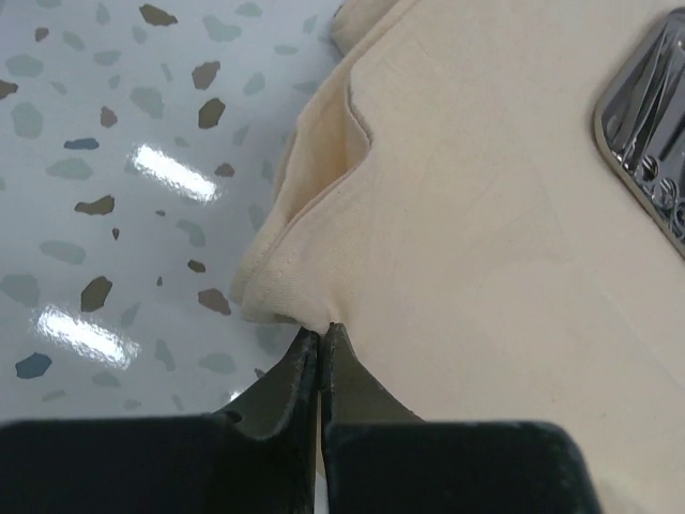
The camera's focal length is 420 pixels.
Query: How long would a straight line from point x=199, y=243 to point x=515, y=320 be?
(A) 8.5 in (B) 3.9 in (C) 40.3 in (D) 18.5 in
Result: (A)
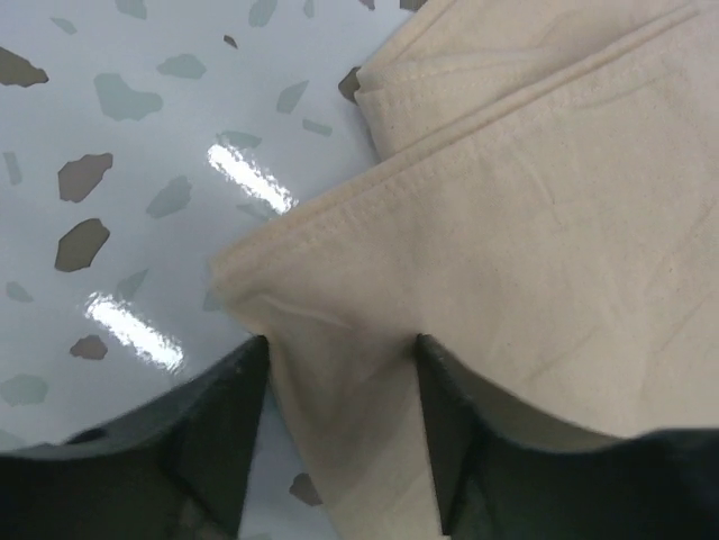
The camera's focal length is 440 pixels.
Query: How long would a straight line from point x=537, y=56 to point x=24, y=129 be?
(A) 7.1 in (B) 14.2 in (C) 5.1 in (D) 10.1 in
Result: (A)
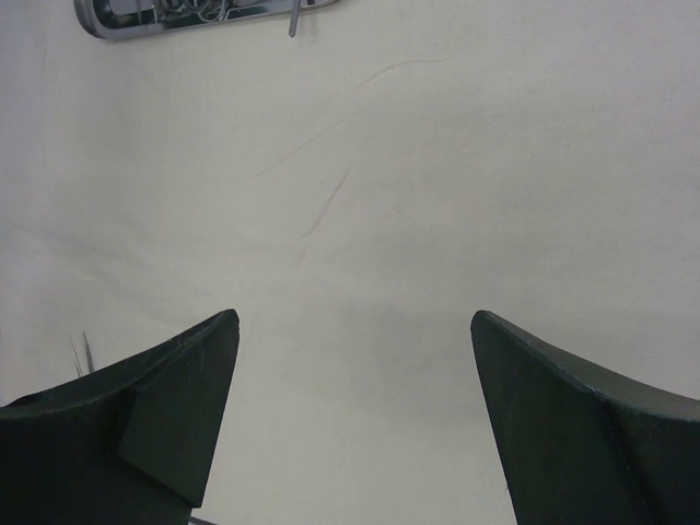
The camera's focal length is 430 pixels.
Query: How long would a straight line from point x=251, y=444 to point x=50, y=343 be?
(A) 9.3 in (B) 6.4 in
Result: (A)
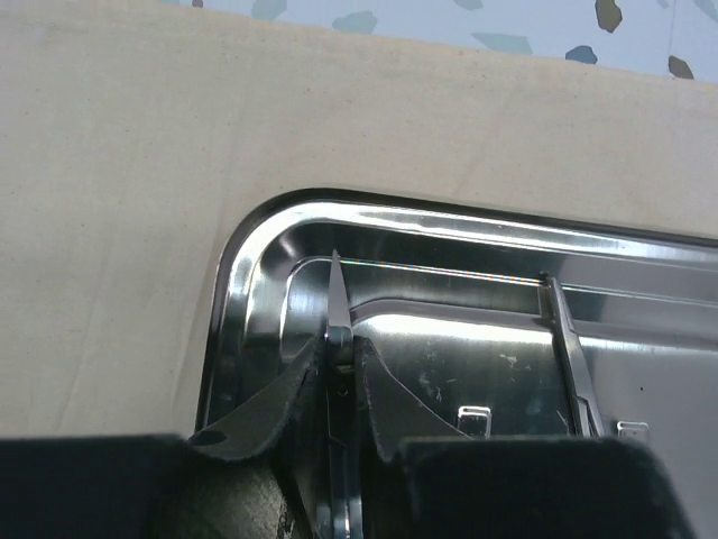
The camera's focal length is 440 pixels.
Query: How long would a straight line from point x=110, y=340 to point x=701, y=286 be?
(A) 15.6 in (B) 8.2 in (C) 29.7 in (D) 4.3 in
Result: (B)
